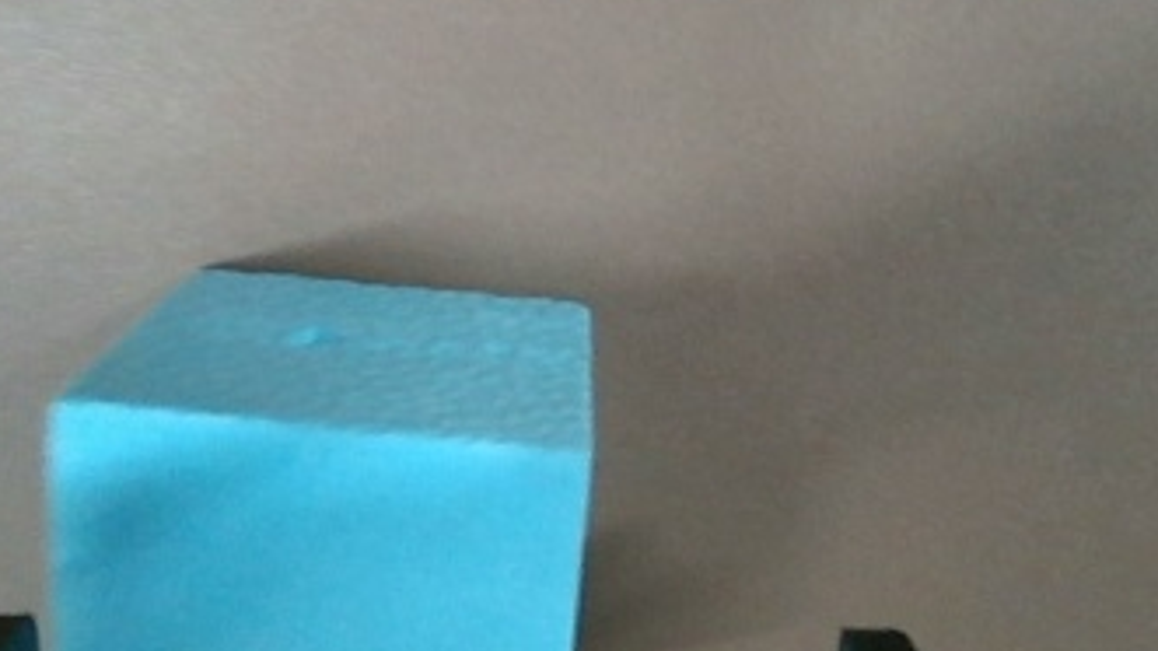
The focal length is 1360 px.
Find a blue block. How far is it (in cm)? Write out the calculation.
Pixel: (323, 484)
Endpoints: (53, 576), (573, 623)
Size in pixels = sqrt((573 - 53)^2 + (623 - 576)^2) = 522 px
True size: about 5.9 cm
Distance = focal length * true size / size in pixels = 1360 * 5.9 / 522 = 15.4 cm
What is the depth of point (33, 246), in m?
0.205
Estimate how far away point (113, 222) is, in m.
0.204
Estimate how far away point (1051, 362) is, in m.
0.203
